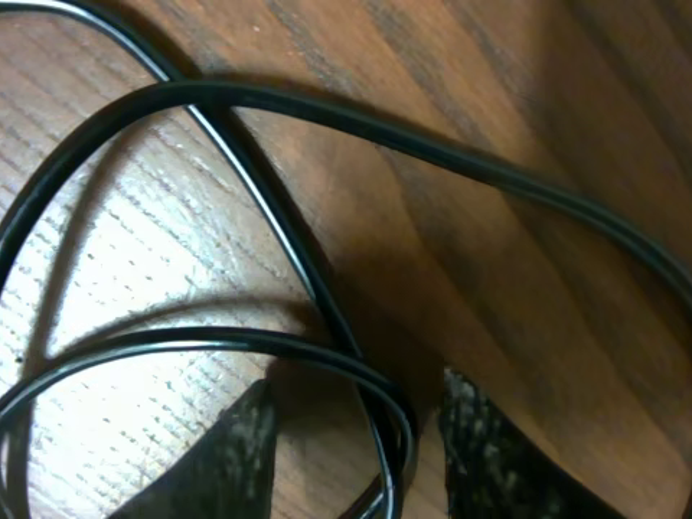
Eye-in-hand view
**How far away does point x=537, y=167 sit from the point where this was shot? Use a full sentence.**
Point x=537, y=167 appears at a camera distance of 3.5 inches.

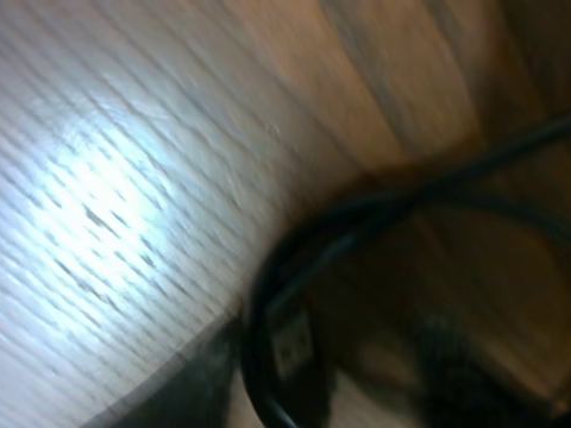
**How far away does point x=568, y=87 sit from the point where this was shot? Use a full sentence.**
Point x=568, y=87 appears at a camera distance of 3.0 inches.

